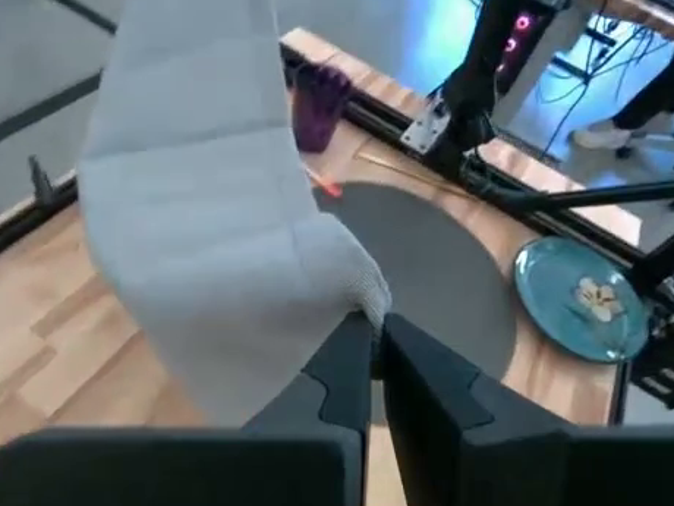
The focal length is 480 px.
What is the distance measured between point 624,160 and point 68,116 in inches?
103.11

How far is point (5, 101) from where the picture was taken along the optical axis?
1.960 metres

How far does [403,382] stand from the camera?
83 millimetres

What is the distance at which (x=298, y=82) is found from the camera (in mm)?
706

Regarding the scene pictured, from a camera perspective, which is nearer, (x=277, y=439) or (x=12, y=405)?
(x=277, y=439)

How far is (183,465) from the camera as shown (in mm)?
34

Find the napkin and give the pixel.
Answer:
(361, 298)

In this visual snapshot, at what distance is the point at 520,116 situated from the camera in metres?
2.379

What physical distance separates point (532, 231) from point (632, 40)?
2.149 meters

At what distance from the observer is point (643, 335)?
0.679 metres

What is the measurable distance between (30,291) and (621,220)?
90.8 cm

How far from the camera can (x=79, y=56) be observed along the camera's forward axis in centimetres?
223.6

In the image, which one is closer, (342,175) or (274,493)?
(274,493)

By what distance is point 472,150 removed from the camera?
2.582ft

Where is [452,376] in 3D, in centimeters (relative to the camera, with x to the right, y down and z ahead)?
(1.8, 1.9, 7.3)

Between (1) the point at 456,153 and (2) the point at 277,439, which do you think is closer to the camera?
(2) the point at 277,439

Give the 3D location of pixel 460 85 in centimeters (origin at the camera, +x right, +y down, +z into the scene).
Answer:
(18.2, -24.5, 69.6)

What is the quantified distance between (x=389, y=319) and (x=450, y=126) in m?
0.697
